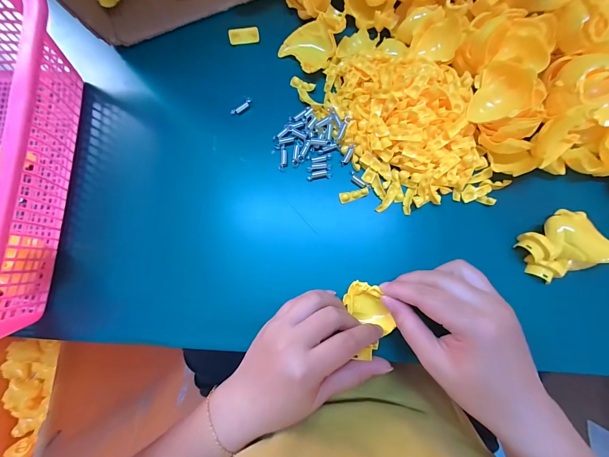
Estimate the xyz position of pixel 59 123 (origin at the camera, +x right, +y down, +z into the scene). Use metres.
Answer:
(-0.248, -0.106, 0.275)

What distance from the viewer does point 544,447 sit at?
0.616 ft

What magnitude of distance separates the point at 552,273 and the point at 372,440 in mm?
223

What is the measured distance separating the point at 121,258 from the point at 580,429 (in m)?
0.97

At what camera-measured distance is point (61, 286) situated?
0.958 feet

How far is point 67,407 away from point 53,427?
0.02 meters

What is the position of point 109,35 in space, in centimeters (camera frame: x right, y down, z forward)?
(-22.1, -21.9, 30.9)

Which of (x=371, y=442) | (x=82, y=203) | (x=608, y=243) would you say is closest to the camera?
(x=371, y=442)

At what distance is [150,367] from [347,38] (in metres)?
0.63

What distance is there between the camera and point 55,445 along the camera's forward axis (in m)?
0.34

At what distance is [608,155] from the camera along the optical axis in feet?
0.84

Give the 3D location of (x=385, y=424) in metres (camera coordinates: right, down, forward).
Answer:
(0.068, 0.165, 0.229)

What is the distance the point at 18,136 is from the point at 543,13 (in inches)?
19.28

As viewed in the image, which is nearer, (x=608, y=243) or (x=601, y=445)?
(x=608, y=243)

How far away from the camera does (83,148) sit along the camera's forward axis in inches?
12.36

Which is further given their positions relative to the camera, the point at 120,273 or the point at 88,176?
the point at 120,273

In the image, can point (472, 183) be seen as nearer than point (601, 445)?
Yes

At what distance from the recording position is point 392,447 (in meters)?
0.21

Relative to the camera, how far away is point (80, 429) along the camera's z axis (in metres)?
0.38

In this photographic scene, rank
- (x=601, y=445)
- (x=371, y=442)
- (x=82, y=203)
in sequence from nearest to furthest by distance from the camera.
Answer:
(x=371, y=442) < (x=82, y=203) < (x=601, y=445)

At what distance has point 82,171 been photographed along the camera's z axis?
1.008 feet

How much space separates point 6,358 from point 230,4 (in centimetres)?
88.7

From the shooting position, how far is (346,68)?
28.2cm
